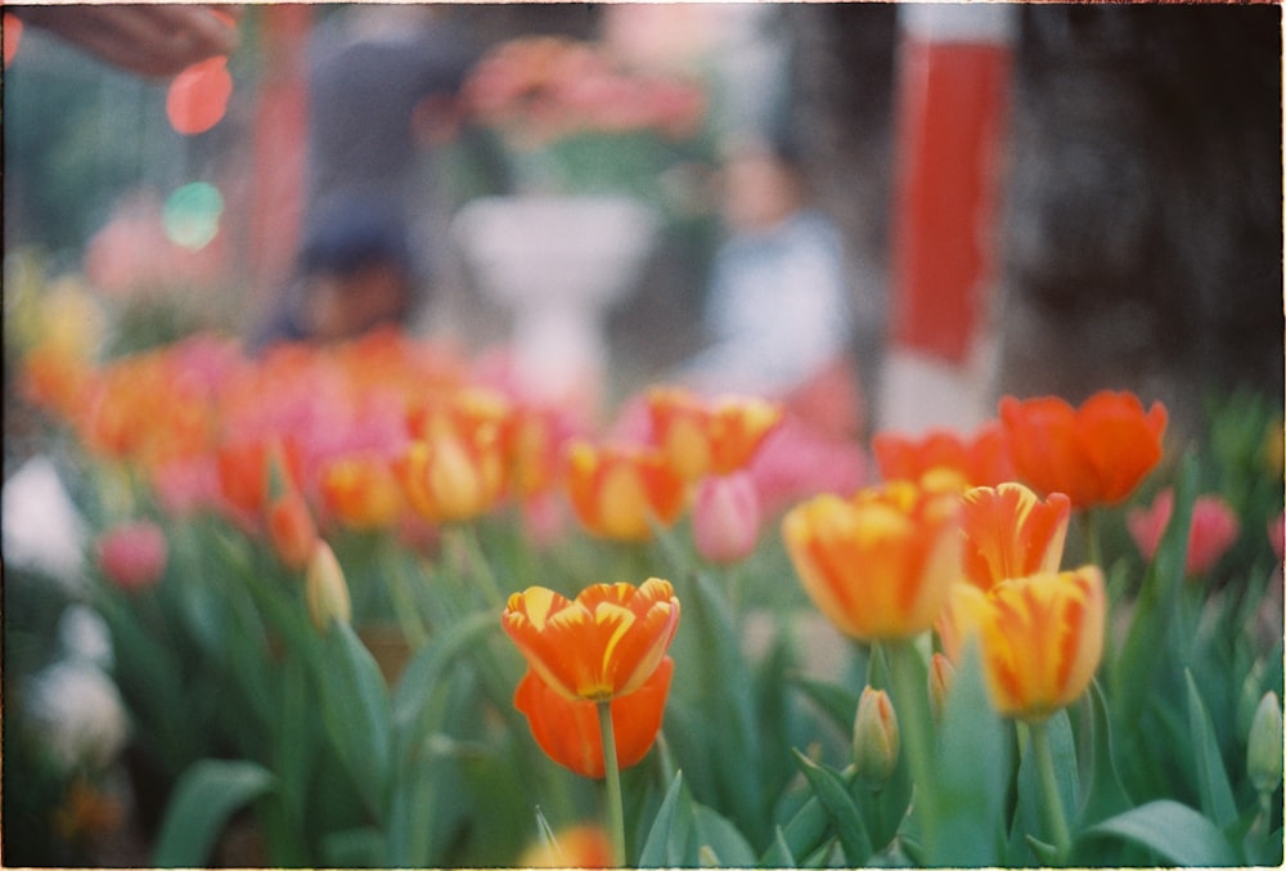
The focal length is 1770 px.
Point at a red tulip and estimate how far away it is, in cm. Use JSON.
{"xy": [1084, 444], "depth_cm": 74.8}
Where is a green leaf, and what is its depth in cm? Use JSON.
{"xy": [1156, 604], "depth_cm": 75.4}
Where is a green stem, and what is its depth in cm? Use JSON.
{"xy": [916, 728], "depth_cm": 68.6}
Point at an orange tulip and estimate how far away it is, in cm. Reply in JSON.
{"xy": [877, 557], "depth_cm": 64.8}
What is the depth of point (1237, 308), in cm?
87.9
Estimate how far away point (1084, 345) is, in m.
0.924
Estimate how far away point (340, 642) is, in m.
0.811
